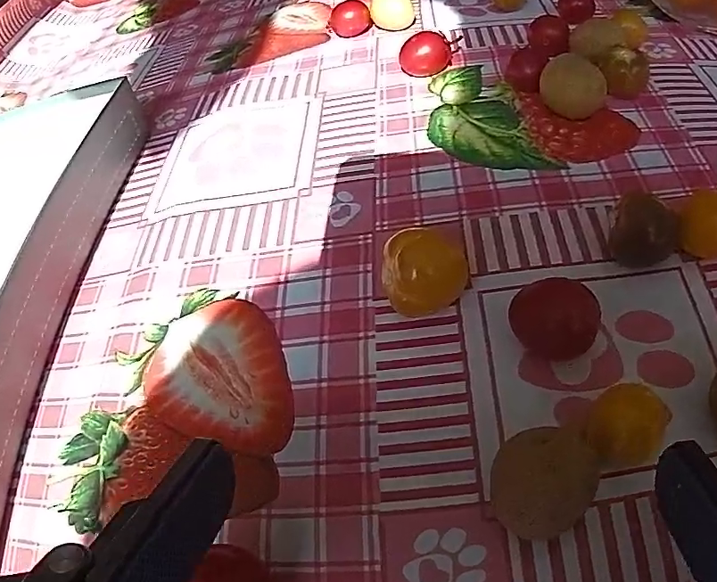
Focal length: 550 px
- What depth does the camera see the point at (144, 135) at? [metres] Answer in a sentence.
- In this image, the depth of the point at (144, 135) is roughly 0.255 m.
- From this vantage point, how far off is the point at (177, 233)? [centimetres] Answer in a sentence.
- Seen from the camera, the point at (177, 233) lies at a depth of 20.5 cm.
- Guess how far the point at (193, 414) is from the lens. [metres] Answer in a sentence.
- The point at (193, 414) appears at a camera distance of 0.155 m.
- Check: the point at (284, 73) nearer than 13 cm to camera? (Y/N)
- N
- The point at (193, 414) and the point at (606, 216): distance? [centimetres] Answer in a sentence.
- The distance separating the point at (193, 414) and the point at (606, 216) is roughly 14.4 cm.
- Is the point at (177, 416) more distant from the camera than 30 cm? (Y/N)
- N
